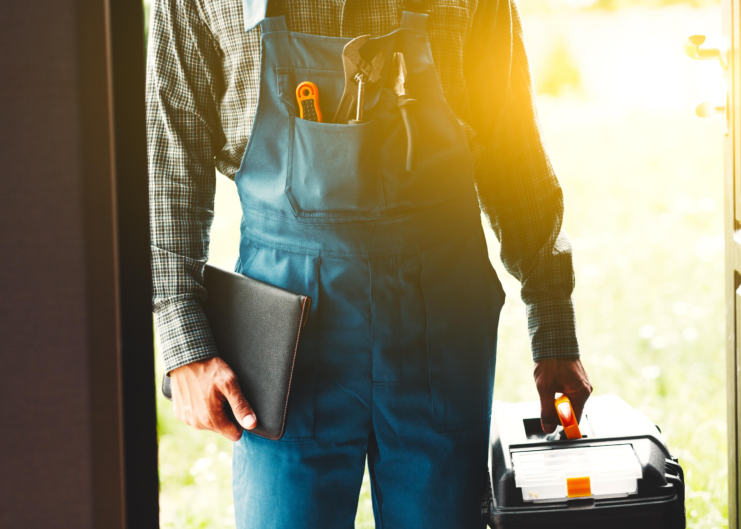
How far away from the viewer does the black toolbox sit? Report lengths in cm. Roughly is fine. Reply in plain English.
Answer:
The black toolbox sits about 121 cm away.
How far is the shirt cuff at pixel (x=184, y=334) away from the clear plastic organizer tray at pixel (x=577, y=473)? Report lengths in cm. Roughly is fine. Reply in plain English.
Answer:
It's about 61 cm.
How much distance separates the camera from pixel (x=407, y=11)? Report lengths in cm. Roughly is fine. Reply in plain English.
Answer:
122 cm or so.
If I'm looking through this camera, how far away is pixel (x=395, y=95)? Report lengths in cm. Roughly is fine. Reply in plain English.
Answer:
Somewhere near 122 cm.
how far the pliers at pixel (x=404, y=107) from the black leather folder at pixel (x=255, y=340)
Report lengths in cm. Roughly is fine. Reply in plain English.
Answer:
Looks like 40 cm.
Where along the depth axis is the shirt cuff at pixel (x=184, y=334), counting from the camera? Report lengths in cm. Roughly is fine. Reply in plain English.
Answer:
The shirt cuff at pixel (x=184, y=334) sits about 119 cm away.
